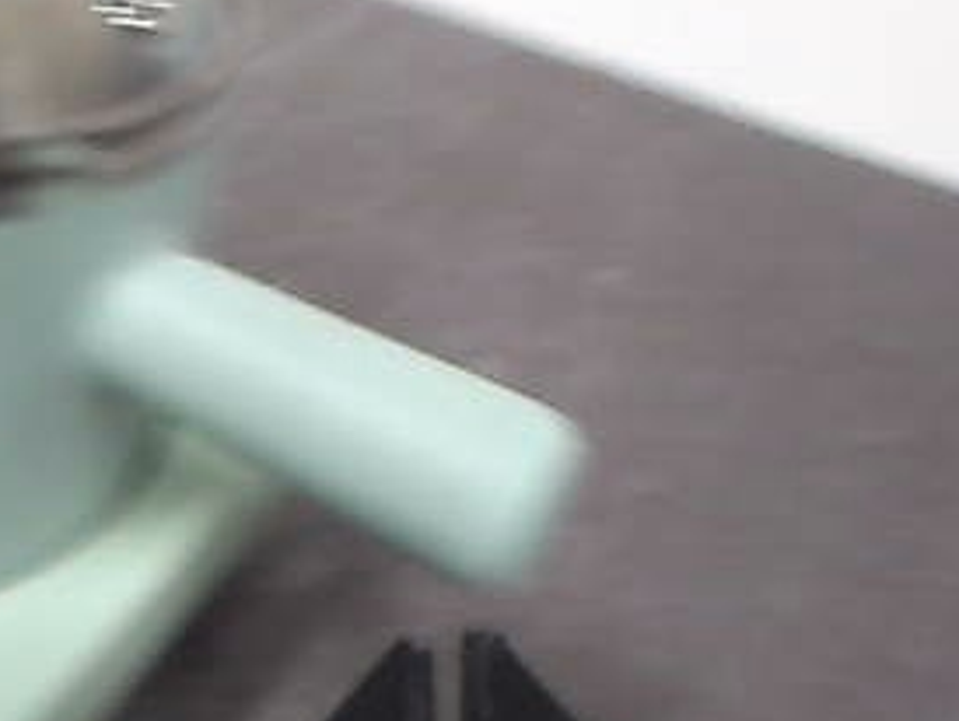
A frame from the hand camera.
The camera sees the pot handle located at (x=446, y=460) at a depth of 240 mm.
For the pot handle located at (x=446, y=460), the width is 27 mm.
Physically, the pot handle located at (x=446, y=460) is about 83 mm in length.
